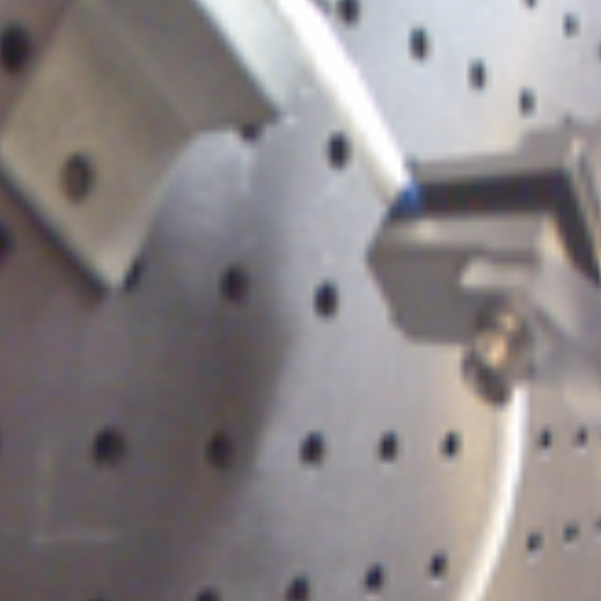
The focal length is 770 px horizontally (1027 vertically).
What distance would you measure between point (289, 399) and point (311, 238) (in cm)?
2.6

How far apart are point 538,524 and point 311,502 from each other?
10.2 centimetres

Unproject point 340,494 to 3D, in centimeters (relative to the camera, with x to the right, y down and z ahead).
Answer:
(0.9, 3.3, 17.5)

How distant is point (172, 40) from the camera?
12.1 cm

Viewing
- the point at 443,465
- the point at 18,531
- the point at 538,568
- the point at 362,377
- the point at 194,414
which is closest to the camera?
the point at 18,531

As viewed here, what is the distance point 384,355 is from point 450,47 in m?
0.063

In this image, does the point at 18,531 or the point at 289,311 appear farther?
the point at 289,311

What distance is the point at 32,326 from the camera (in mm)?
125

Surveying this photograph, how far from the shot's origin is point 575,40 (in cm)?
23.7

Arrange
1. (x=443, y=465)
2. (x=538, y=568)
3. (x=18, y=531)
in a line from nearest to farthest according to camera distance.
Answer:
1. (x=18, y=531)
2. (x=443, y=465)
3. (x=538, y=568)

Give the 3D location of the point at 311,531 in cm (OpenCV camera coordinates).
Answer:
(0.3, 3.9, 17.0)

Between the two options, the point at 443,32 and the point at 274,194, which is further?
the point at 443,32

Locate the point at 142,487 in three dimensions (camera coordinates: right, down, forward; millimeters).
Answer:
(-29, 26, 141)

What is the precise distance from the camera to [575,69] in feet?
0.777

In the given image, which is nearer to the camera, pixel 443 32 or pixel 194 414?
pixel 194 414

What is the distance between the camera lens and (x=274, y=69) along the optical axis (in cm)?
11.9

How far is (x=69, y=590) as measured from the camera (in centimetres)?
13.2

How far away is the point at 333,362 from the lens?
0.171m

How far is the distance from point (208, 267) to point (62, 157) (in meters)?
0.036

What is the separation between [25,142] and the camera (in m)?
0.118

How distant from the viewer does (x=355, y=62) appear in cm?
17.0

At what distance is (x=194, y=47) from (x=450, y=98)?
93 millimetres
